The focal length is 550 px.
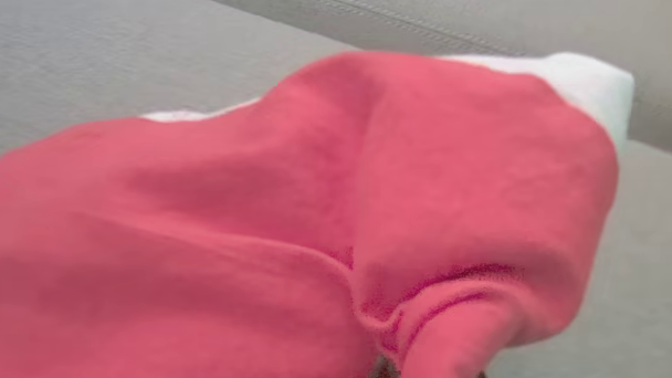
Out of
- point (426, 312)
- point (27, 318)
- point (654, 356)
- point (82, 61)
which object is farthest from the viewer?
point (82, 61)

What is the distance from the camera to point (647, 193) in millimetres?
256

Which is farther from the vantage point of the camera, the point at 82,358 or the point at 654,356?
the point at 654,356

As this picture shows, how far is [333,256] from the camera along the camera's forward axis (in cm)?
10.5

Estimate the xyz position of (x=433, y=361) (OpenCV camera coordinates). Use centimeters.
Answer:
(1.4, 2.5, 7.8)

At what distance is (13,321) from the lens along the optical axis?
10.5cm

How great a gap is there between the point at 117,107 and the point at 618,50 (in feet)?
1.367

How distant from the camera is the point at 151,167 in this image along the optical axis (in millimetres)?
113

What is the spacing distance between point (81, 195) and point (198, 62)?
0.689 feet

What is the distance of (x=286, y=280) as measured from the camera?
0.104 m

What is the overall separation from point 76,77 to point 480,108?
0.235 metres

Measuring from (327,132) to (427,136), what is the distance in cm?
2.3

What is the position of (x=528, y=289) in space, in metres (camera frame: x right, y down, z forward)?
(0.032, 0.016, 0.087)

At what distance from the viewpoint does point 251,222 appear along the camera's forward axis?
0.109 m

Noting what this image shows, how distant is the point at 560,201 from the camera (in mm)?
91

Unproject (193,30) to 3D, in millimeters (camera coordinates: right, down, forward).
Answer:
(-78, -86, 350)

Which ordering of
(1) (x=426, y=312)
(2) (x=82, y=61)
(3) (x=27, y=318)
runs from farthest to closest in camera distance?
(2) (x=82, y=61) → (3) (x=27, y=318) → (1) (x=426, y=312)

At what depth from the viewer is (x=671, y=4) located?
597mm

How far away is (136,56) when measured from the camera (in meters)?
0.310

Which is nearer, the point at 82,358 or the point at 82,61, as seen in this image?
the point at 82,358

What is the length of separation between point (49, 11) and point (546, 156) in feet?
1.075

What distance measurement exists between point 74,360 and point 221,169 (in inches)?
1.74
